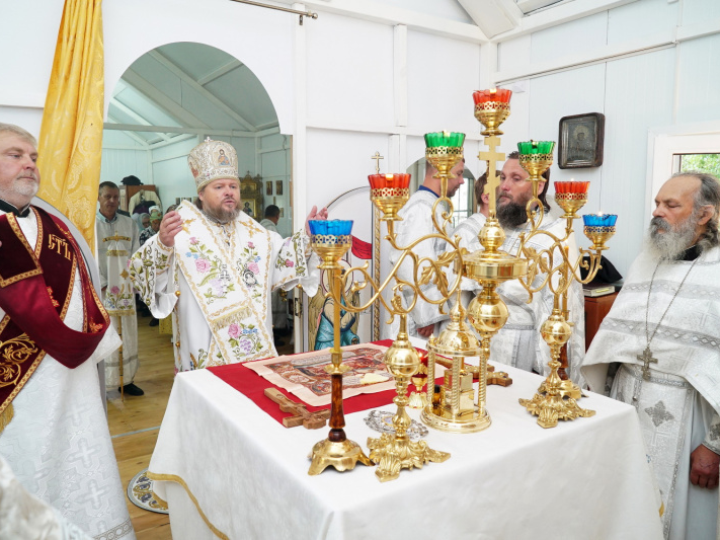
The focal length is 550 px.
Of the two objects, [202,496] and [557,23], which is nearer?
[202,496]

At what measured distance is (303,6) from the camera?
12.8 feet

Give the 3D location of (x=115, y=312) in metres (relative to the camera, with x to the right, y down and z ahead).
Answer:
(-1.89, 0.33, 4.18)

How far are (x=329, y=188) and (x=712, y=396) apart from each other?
283cm

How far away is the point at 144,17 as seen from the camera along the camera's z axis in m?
3.37

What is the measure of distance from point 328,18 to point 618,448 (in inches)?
141

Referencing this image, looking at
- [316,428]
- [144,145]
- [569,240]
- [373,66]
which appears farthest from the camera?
[373,66]

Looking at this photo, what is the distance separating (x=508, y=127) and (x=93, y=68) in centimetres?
346

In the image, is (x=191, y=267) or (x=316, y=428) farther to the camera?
(x=191, y=267)

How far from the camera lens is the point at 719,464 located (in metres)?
2.33

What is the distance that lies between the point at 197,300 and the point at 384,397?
149 cm

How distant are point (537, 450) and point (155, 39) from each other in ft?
10.7

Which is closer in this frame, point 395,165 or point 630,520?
point 630,520

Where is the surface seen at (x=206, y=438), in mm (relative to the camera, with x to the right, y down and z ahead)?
(-496, 541, 1749)

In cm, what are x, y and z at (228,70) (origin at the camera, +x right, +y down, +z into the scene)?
(-91, -138, 375)

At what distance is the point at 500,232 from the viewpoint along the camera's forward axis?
154 cm

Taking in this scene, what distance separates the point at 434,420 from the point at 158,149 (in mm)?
2779

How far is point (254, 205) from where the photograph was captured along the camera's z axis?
3961mm

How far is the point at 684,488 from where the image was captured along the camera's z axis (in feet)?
7.92

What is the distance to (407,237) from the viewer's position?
3.52m

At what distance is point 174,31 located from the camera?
137 inches

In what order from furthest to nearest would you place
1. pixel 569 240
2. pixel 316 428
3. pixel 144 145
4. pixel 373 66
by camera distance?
1. pixel 373 66
2. pixel 144 145
3. pixel 569 240
4. pixel 316 428

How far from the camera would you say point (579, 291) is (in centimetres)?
289
